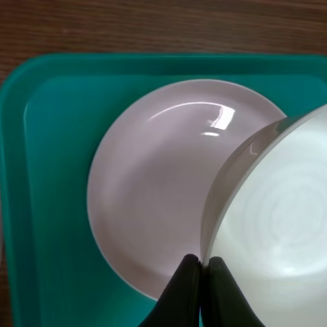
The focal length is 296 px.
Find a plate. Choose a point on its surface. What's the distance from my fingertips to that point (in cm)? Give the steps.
Where the fingertips would meet: pixel (200, 268), depth ≈ 9.5 cm
Plate: pixel (154, 182), depth ≈ 24.5 cm
Ahead = object depth − fingertip depth = 24.5 − 9.5 = 15.0 cm
Right of the fingertips ≈ -4.0 cm
Down from the fingertips ≈ -1.9 cm
Straight-line distance = √(ahead² + right² + down²) = √(15.0² + (-4.0)² + (-1.9)²) = 15.6 cm
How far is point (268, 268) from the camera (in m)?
0.143
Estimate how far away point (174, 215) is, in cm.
25.0
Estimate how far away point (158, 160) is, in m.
0.244
